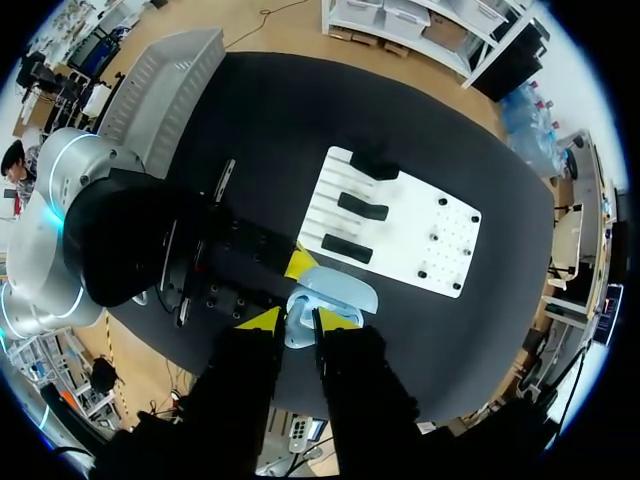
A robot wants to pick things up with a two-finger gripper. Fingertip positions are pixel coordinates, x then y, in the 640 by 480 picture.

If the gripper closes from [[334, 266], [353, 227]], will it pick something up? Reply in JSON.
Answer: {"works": true}

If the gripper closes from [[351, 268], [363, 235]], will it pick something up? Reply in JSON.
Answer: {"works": true}

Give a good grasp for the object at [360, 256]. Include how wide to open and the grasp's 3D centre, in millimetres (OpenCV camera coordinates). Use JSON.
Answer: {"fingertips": [[339, 261], [349, 233]], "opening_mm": 42, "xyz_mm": [51, 19, 291]}

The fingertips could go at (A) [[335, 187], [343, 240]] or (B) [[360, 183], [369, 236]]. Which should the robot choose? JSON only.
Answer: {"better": "B", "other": "blocked"}

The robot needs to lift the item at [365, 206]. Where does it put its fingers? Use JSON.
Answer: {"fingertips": [[355, 222], [364, 194]]}

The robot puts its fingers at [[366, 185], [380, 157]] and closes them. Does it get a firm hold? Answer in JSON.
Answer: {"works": true}

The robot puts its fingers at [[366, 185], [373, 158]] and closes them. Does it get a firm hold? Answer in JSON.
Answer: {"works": true}

